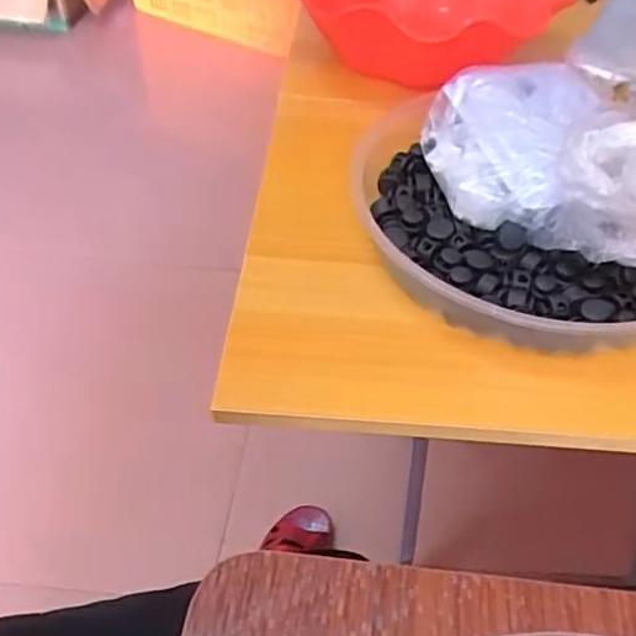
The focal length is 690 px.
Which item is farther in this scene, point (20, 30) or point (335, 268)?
point (20, 30)

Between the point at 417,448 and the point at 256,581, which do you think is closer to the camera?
the point at 256,581

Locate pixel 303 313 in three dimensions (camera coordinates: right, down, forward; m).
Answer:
(-0.007, -0.001, 0.396)

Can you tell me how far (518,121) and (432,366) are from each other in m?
0.157

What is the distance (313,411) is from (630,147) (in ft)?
0.683

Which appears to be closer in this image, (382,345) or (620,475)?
(382,345)

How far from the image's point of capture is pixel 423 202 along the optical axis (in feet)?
1.461

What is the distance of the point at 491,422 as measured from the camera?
0.343 meters

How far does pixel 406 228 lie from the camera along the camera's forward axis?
1.407 feet

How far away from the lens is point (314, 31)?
1.938 feet

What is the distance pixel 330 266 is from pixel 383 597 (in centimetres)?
21.6

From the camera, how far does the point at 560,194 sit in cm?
37.8

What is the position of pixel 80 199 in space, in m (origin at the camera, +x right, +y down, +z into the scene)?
(-0.555, -0.271, 1.752)

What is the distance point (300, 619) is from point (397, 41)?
0.421 metres

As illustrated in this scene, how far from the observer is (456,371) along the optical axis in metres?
0.370

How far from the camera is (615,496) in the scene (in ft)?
2.551

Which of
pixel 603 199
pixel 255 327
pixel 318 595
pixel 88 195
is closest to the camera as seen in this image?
pixel 318 595

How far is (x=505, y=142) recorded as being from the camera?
413 millimetres

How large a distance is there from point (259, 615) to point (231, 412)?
11.0 centimetres

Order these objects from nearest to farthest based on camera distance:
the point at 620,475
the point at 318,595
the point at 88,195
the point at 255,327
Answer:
the point at 318,595 < the point at 255,327 < the point at 620,475 < the point at 88,195

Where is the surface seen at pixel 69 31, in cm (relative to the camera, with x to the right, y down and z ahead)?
(-56.4, -64.9, 176.2)

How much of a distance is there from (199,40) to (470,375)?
1.738 meters

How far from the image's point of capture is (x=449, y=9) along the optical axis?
669 millimetres
